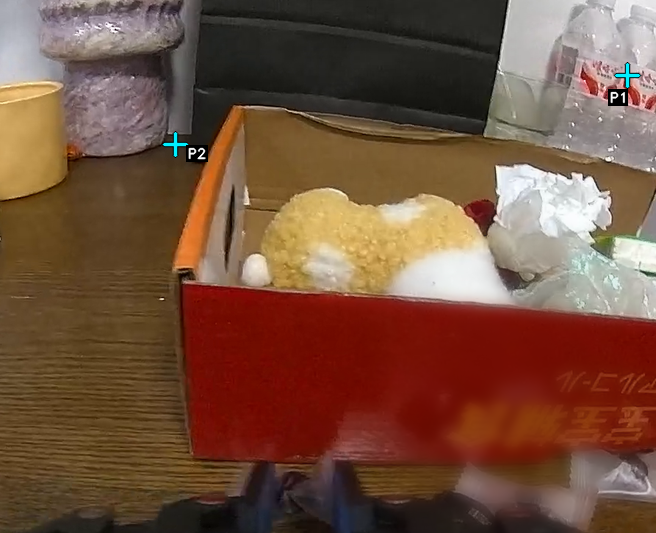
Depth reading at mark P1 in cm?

51.5cm

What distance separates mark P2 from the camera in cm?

50.6cm

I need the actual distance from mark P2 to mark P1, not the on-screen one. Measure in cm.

48.3cm

